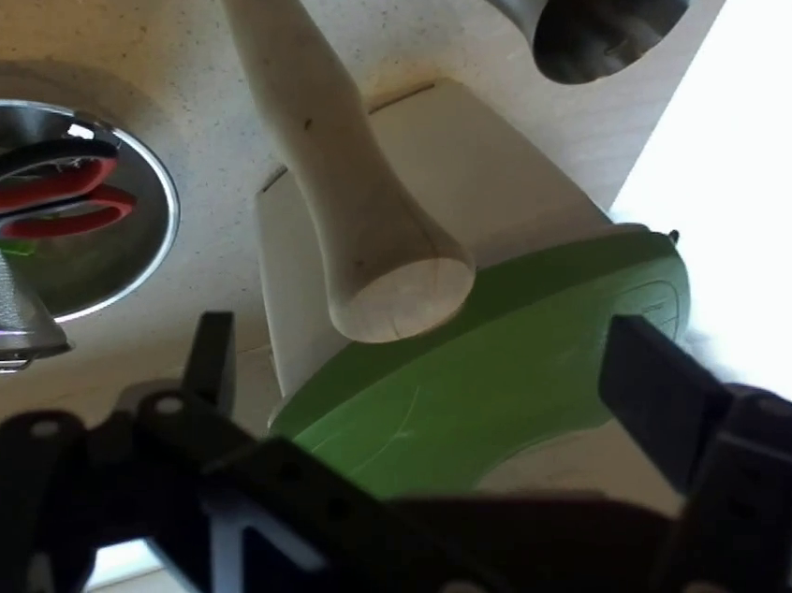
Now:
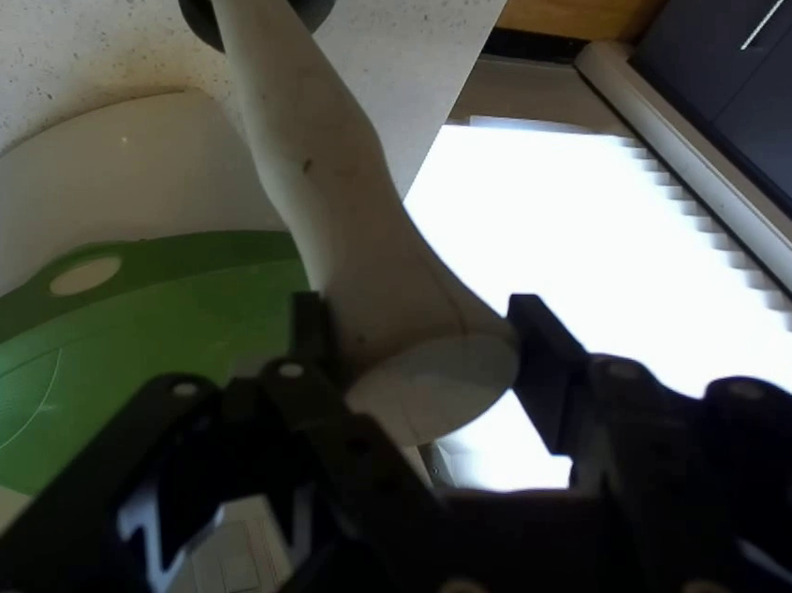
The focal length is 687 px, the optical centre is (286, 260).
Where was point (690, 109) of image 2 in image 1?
out of view
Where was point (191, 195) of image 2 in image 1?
[501, 207]
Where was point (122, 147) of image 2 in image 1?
[402, 163]
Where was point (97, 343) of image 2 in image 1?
[450, 374]
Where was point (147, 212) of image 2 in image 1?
[466, 236]
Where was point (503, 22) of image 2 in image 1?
out of view
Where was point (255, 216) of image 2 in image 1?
[577, 219]
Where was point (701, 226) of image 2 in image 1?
out of view
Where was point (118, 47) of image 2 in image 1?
[372, 59]
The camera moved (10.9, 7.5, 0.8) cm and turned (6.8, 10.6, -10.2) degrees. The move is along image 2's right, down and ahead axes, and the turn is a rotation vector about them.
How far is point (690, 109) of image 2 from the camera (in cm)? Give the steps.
Same point in image 1: out of view, so can't triangulate
Depth by eye: about 167.3 cm
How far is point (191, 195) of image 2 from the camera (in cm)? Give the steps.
Same point in image 1: (501, 207)
Lens distortion: small
Without the rotation = (501, 207) rotated by (-6.8, -10.6, 10.2) degrees = (367, 315)
Parallax in x = 367 - 191 = 176 px
Pixels from centre = 367 - 286 = 81 px
Depth = (focal length * move right - pixels from centre * move ahead) / parallax = (687 * 10.9 - 81 * 0.8) / 176 = (7488.3 - 64.8) / 176 = 7423.5 / 176 = 42.2 cm
